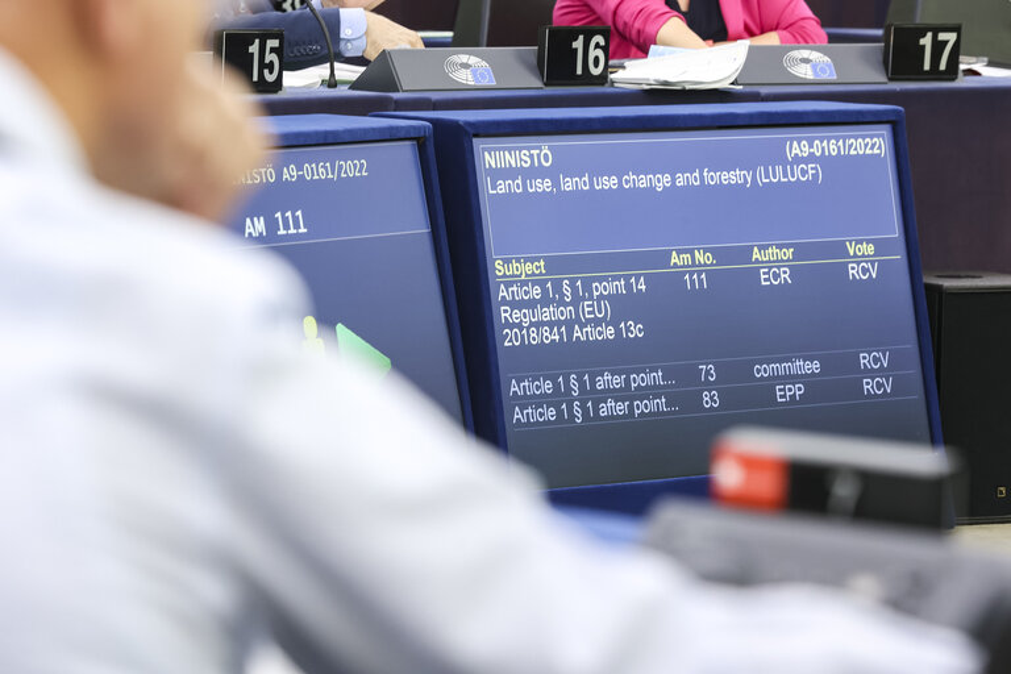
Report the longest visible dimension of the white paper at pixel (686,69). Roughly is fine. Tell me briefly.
close to 0.3 metres
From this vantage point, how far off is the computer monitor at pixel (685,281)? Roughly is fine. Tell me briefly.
It's 4.3 metres away.
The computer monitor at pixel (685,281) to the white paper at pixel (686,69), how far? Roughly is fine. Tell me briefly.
That's roughly 0.7 metres.
